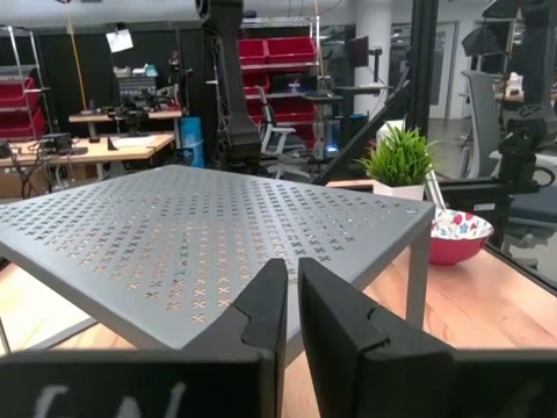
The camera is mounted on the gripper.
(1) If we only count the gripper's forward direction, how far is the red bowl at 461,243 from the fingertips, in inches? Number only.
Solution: 12.9
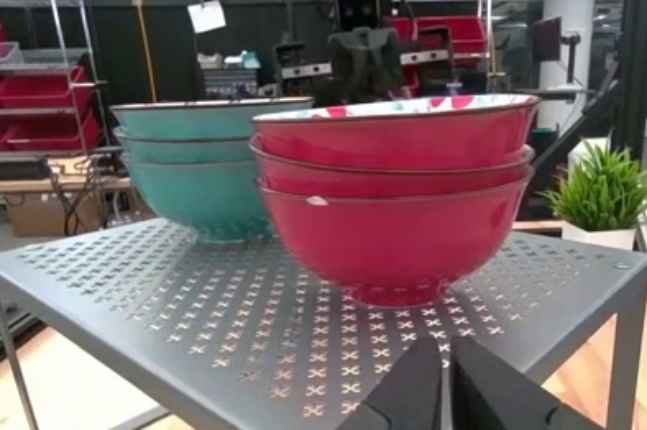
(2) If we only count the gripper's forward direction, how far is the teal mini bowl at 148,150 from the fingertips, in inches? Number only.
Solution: 7.4
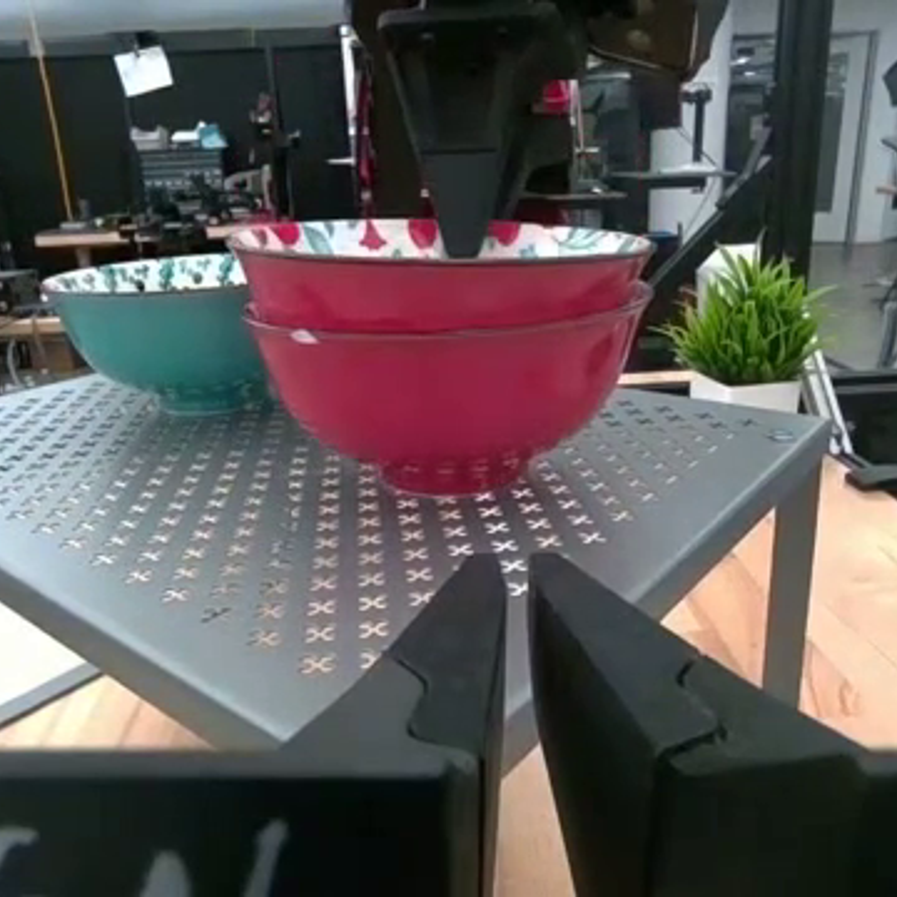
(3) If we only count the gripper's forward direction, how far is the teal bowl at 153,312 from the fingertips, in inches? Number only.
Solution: 7.4
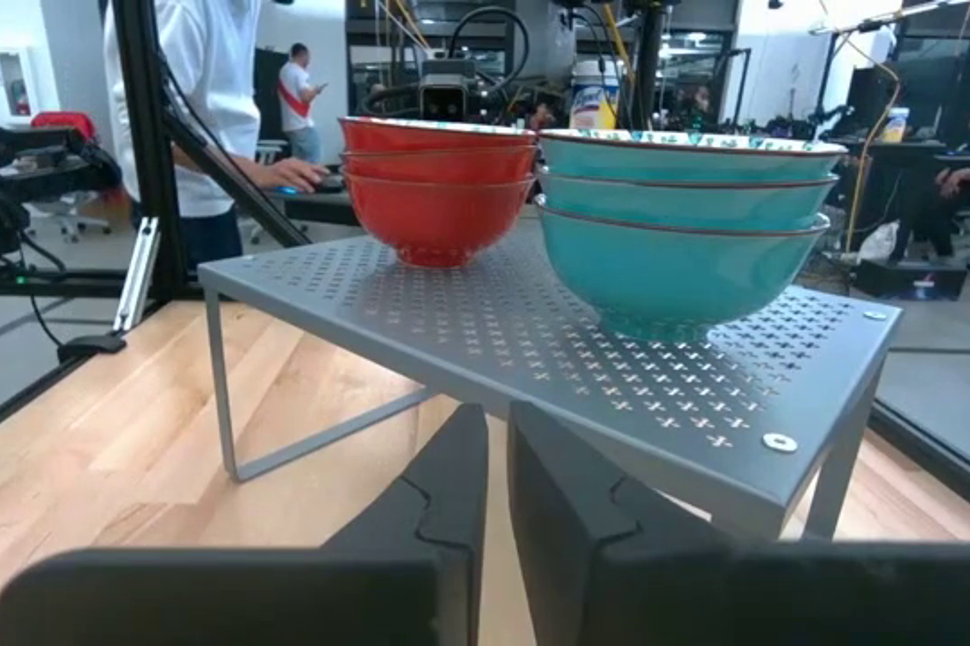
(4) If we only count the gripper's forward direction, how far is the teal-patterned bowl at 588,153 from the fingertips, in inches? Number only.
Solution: 4.8
